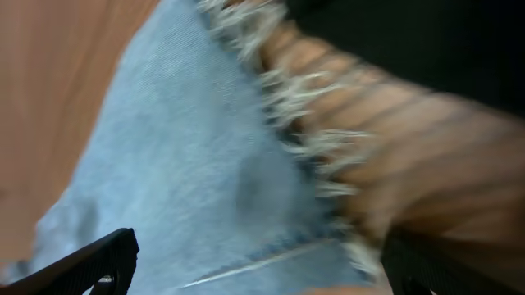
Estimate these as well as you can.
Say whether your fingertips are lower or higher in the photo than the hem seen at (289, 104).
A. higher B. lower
B
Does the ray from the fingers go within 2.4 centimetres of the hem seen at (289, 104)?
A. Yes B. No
B
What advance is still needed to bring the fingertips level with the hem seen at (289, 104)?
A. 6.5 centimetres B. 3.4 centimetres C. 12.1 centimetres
B
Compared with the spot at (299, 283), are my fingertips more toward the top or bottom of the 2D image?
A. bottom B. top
B
